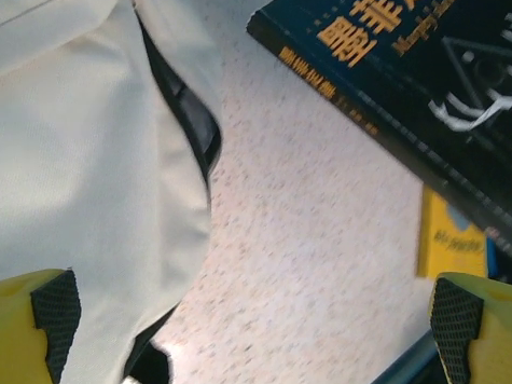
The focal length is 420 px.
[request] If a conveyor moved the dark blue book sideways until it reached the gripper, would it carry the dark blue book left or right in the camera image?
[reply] left
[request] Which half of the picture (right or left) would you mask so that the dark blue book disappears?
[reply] right
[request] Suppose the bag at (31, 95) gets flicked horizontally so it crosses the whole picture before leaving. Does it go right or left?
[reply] right
